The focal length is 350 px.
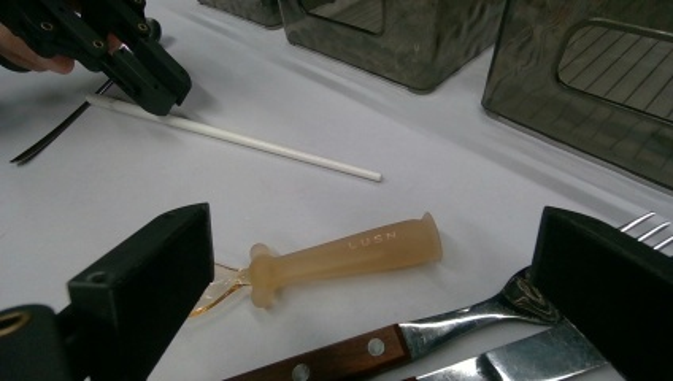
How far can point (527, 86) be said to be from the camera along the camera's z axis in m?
0.174

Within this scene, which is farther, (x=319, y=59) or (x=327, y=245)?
(x=319, y=59)

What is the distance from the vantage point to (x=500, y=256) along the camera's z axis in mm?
143

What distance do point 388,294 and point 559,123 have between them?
4.84 inches

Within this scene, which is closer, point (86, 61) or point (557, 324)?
point (557, 324)

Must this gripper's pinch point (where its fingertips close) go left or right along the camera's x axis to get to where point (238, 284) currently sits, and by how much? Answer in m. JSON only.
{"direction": "left", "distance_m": 0.050}

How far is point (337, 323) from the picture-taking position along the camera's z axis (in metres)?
0.134

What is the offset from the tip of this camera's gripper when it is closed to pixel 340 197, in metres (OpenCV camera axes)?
(-0.007, -0.003, 0.063)

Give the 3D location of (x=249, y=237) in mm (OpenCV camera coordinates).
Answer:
(-41, 23, 166)

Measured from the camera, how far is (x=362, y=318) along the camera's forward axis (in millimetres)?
134

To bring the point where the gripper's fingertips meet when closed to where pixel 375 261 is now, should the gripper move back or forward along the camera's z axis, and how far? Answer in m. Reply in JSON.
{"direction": "forward", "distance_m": 0.026}

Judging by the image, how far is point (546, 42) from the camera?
15.6 centimetres

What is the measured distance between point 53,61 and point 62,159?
0.062 m

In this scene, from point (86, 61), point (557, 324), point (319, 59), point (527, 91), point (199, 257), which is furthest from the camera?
point (319, 59)

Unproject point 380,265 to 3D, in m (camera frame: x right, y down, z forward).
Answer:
(0.018, 0.031, 0.140)

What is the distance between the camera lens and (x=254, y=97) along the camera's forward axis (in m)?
0.248

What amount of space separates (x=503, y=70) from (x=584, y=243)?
0.135m

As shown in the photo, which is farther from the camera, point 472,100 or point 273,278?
point 472,100

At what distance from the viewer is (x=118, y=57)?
0.201m

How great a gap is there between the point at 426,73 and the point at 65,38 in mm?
209

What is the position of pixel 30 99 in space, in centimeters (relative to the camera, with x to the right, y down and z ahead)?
(-26.0, -7.8, 29.1)

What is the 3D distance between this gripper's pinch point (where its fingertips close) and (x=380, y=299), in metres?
0.046

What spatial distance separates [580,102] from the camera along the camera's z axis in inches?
6.26

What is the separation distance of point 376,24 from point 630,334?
20.5 centimetres

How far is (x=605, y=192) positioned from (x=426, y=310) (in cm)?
10.3

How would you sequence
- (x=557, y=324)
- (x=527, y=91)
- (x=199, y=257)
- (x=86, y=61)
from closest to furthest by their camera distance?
1. (x=199, y=257)
2. (x=557, y=324)
3. (x=527, y=91)
4. (x=86, y=61)

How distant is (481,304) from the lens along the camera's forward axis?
0.130 metres
